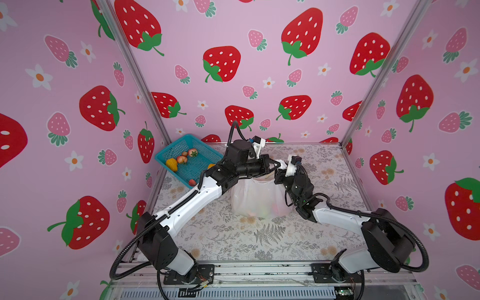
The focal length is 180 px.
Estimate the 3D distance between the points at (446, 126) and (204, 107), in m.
1.049
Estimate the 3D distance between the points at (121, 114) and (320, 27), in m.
0.938
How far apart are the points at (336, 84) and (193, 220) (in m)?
1.356
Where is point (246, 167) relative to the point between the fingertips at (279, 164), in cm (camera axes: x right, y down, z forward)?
-12.9, 0.8, -9.1
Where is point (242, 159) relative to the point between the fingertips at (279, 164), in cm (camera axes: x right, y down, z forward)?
-13.9, -2.0, -12.7
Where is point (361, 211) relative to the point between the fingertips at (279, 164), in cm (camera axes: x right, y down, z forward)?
19.0, 12.7, -20.0
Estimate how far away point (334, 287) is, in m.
0.730
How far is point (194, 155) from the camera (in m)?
1.141
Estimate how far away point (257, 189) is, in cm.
76.2
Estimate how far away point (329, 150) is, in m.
1.212
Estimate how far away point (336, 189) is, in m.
1.025
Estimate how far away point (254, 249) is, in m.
0.820
